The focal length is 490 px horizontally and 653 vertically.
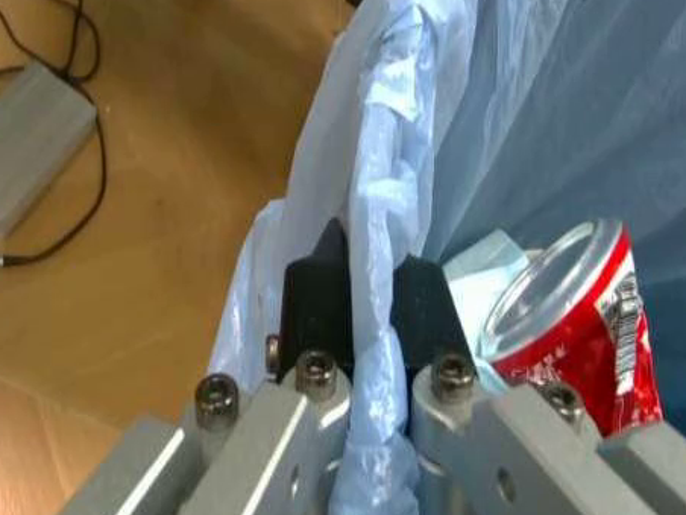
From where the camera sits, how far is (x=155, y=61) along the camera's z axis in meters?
1.098

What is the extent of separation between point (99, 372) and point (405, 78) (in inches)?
31.69

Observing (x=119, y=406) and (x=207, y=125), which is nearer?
(x=119, y=406)

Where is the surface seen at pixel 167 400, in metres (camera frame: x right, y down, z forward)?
(-0.294, 0.179, 0.811)

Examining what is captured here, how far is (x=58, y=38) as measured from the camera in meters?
0.990

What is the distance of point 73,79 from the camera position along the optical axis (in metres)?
0.972

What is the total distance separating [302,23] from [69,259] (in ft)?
2.857

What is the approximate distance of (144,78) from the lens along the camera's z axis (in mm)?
1065

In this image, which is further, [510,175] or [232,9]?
[232,9]

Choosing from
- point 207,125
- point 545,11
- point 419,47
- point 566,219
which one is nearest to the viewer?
point 419,47

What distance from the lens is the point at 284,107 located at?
49.32 inches

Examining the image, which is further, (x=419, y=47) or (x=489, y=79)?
(x=489, y=79)

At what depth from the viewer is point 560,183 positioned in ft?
0.661

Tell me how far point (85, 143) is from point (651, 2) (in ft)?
3.206

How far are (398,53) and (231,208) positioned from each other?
0.960 m

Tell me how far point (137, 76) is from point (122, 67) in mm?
34

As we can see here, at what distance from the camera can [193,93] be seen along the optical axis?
3.666 feet

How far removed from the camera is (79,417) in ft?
2.442

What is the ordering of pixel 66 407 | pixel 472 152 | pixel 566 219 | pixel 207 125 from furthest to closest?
pixel 207 125 > pixel 66 407 > pixel 566 219 > pixel 472 152

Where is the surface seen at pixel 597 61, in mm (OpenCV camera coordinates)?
(89, -52, 177)

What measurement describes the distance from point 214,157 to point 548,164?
3.152ft

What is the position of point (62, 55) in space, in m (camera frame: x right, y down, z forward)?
(-0.581, -0.314, 0.981)

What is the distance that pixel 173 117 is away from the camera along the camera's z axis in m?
1.061
